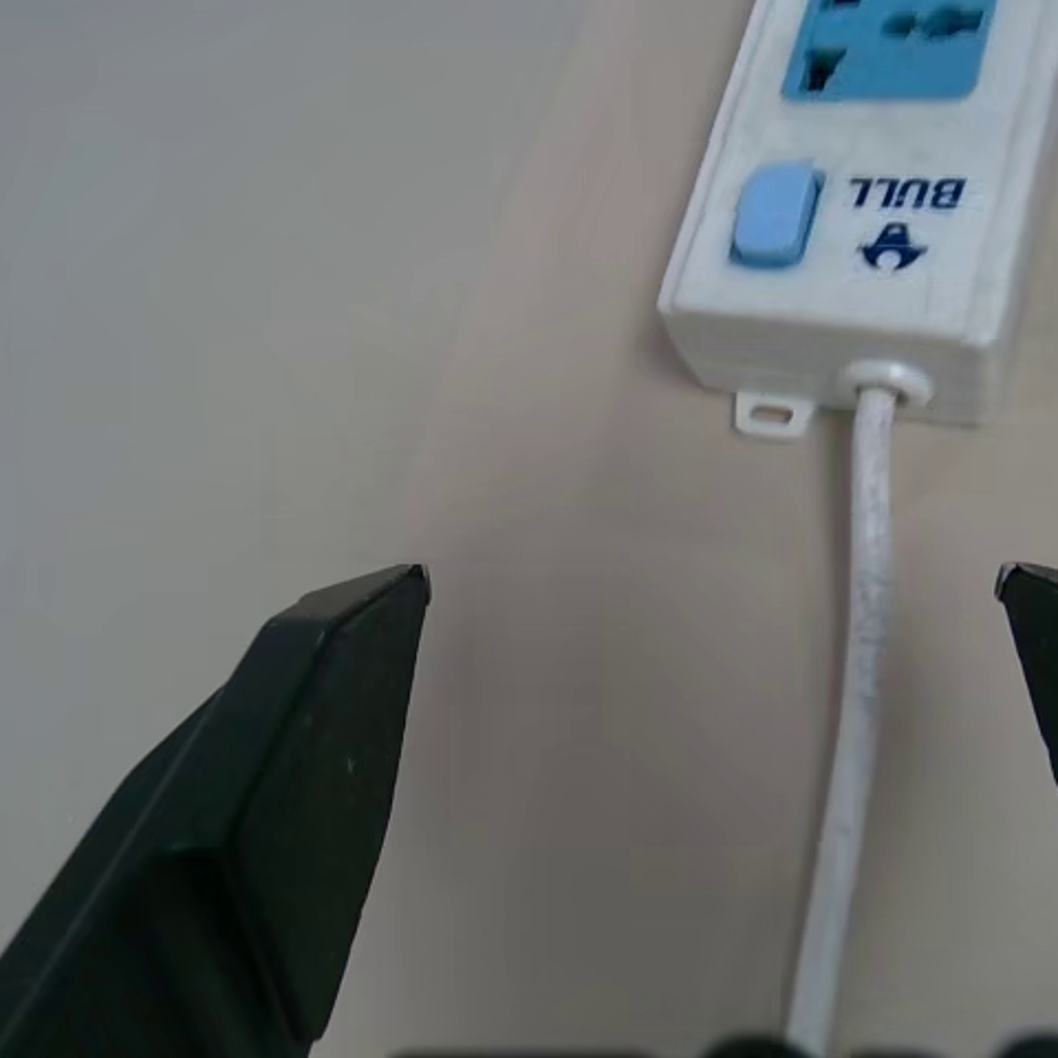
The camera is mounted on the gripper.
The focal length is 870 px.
**Of the left or right border of the picture, which does the pale blue switch sit away from?**
left

**If you stood in front of the camera, facing it, which way, left or right, would you turn your head to look straight at the power strip?**
left

